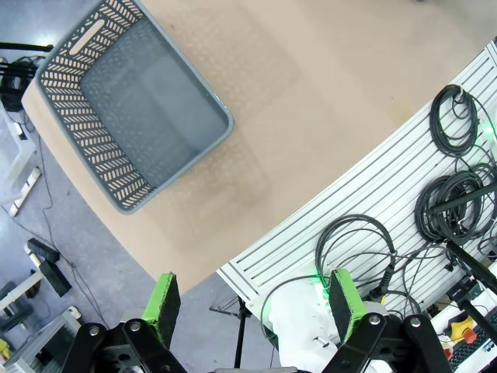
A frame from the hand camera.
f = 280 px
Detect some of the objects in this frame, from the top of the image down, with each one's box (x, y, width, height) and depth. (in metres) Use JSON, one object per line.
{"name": "gray plastic basket", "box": [36, 0, 197, 214], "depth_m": 0.481}
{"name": "coiled black cable", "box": [429, 85, 50, 72], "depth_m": 0.578}
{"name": "coiled black cable", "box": [414, 163, 83, 82], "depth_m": 0.609}

